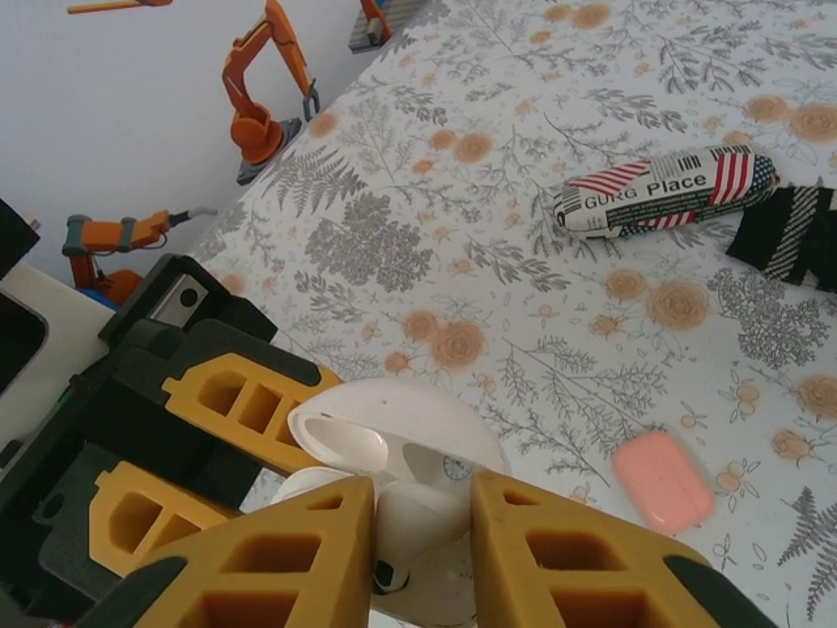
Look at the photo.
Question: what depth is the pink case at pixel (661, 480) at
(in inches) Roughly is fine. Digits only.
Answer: 13

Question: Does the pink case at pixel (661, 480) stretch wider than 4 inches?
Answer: No

